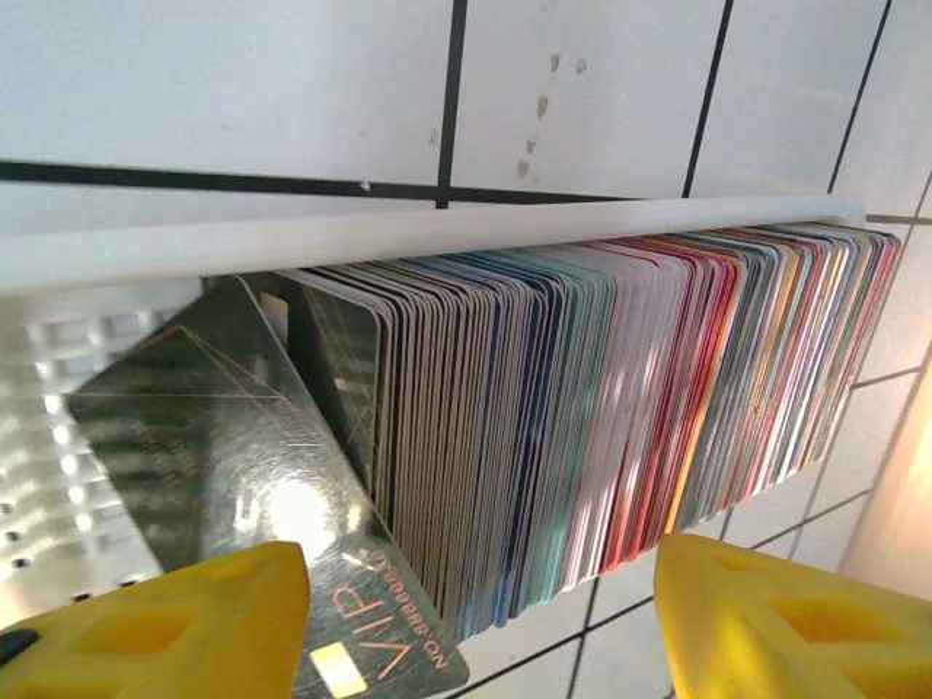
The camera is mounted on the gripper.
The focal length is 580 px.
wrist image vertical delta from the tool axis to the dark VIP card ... 1.2 cm up
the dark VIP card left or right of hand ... Left
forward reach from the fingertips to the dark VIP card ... 2.3 cm
